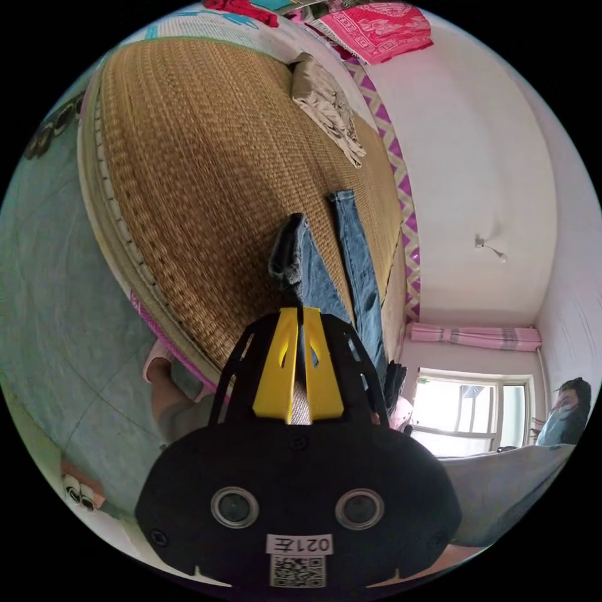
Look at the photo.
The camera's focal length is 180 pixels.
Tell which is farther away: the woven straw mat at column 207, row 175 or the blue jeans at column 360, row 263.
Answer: the blue jeans
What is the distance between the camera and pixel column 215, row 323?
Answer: around 7.5 in
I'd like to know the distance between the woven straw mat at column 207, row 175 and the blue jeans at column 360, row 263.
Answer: around 19.4 in
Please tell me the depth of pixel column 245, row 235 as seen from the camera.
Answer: around 8.7 in
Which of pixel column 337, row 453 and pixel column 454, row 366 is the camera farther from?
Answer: pixel column 454, row 366
